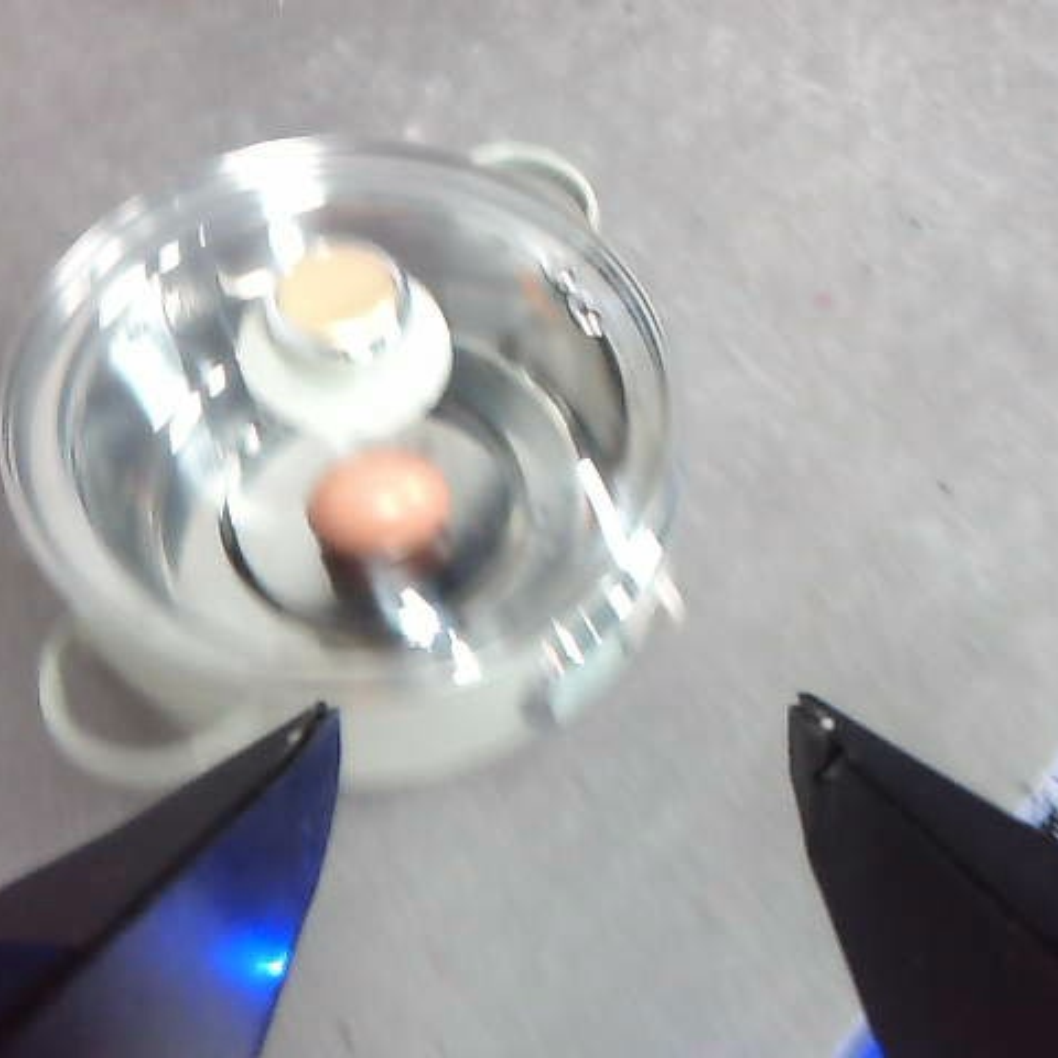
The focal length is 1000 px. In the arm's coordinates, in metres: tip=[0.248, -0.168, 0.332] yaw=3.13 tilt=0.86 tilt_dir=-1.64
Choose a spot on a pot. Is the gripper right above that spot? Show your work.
Pot: at (342, 441)
Where the gripper would land: (515, 970)
Error right in the picture ≈ -0.063 m
Error up in the picture ≈ 0.142 m
Picture right, in the arm's axes = (cos(yaw), sin(yaw)) = (cos(3.13), sin(3.13)) = (-1.000, 0.012)
Picture up, in the arm's axes = (-sin(yaw), cos(yaw)) = (-0.012, -1.000)
Move = error right * picture right + error up * picture up = -0.063 * (-1.000, 0.012) + 0.142 * (-0.012, -1.000) = (0.061, -0.143) m
New position = tip + move = (0.248, -0.168) + (0.061, -0.143) = (0.309, -0.311) m
Length of the move = sqrt(0.061^2 + (-0.143)^2) = 0.155 m
Lined up (within 0.02 m)? 0.155 >= 0.02, so no
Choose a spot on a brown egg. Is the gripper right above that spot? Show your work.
Brown egg: at (380, 503)
Where the gripper would land: (515, 970)
Error right in the picture ≈ -0.048 m
Error up in the picture ≈ 0.117 m
Picture right, in the arm's axes = (cos(yaw), sin(yaw)) = (cos(3.13), sin(3.13)) = (-1.000, 0.012)
Picture up, in the arm's axes = (-sin(yaw), cos(yaw)) = (-0.012, -1.000)
Move = error right * picture right + error up * picture up = -0.048 * (-1.000, 0.012) + 0.117 * (-0.012, -1.000) = (0.047, -0.118) m
New position = tip + move = (0.248, -0.168) + (0.047, -0.118) = (0.295, -0.286) m
Length of the move = sqrt(0.047^2 + (-0.118)^2) = 0.127 m
Lined up (within 0.02 m)? 0.127 >= 0.02, so no
